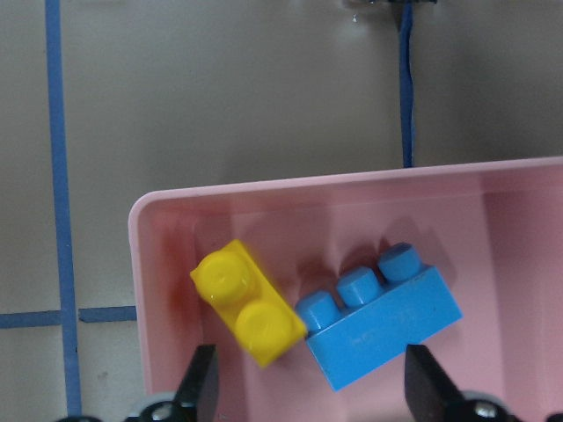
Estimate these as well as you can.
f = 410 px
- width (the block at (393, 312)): 60 mm
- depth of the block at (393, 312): 257 mm
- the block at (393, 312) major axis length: 94 mm
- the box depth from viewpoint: 295 mm
